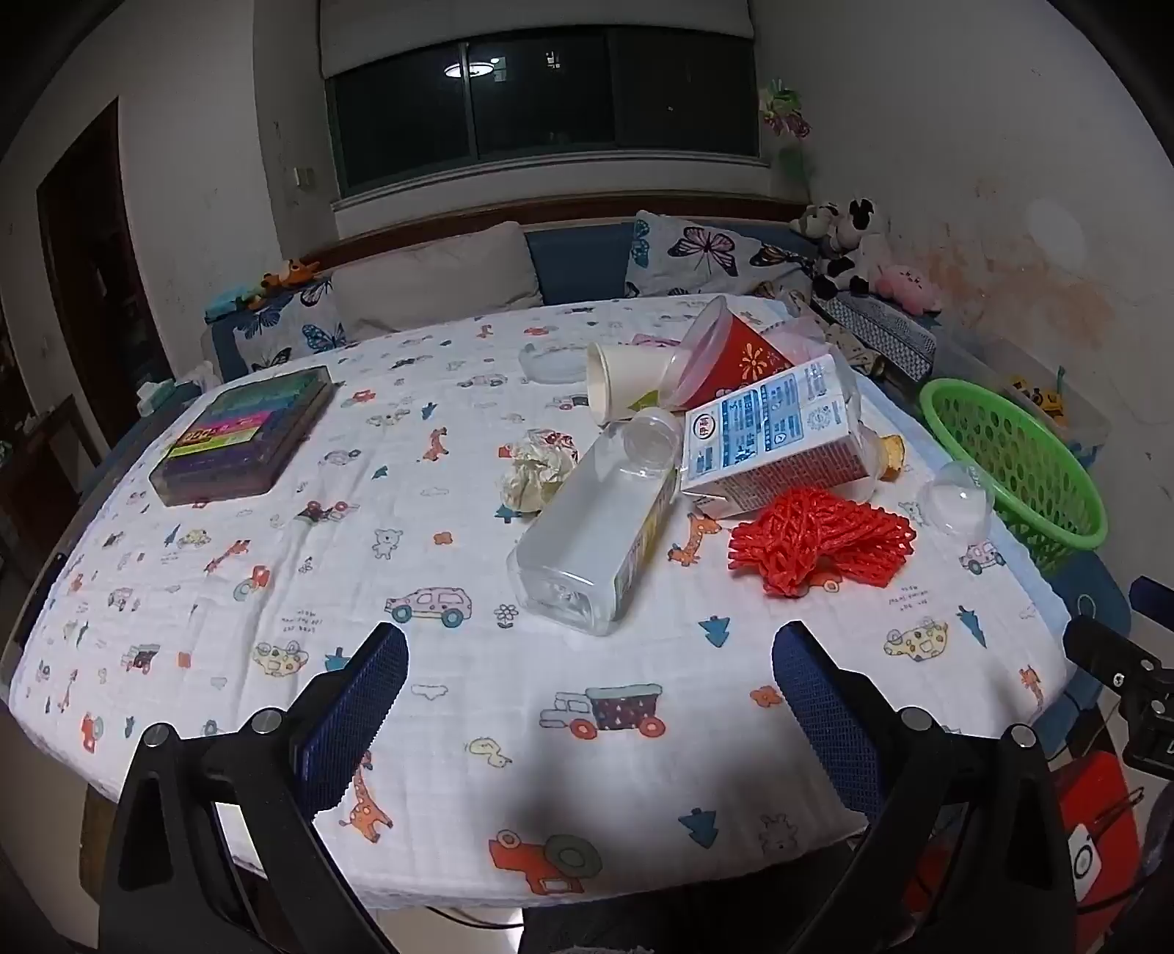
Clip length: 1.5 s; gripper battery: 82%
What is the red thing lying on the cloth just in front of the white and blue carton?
Red foam mesh netting
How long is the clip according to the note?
The clip is 1.5 s long.
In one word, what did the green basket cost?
Unknown
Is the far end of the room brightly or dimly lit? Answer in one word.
Dimly
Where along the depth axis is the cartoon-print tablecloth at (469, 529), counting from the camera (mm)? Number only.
293
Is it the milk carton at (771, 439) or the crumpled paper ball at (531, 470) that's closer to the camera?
milk carton
